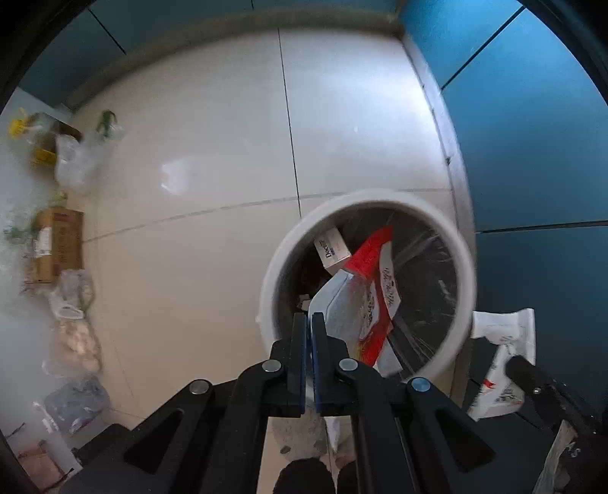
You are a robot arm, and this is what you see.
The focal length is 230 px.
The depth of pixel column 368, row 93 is 459 mm.
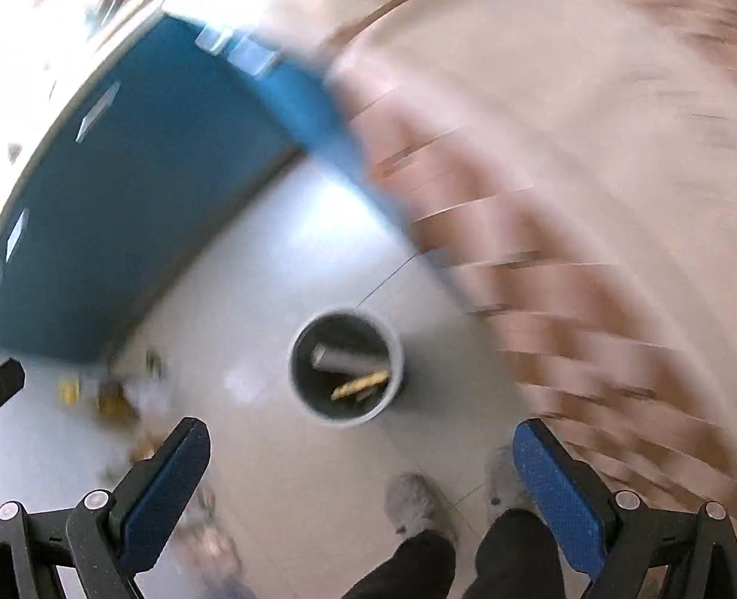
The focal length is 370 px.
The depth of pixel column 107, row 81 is 587 mm.
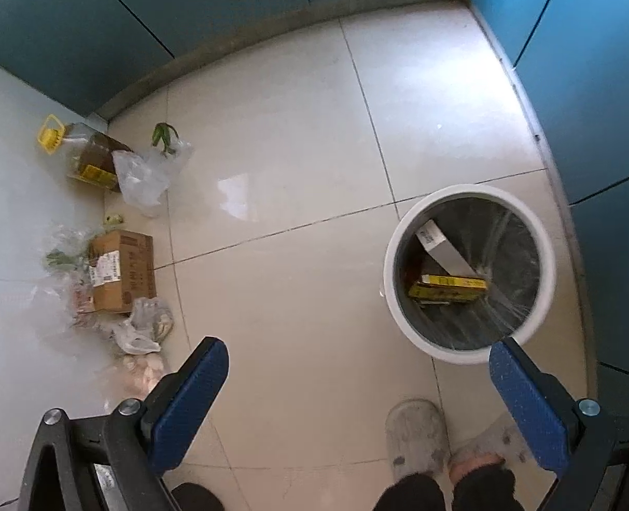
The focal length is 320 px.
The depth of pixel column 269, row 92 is 746 mm.
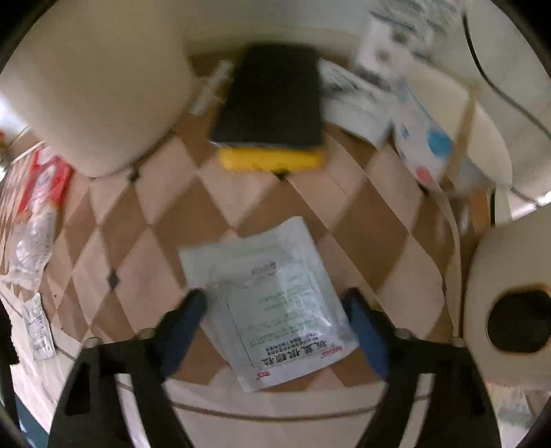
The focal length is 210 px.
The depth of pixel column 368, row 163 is 147 mm.
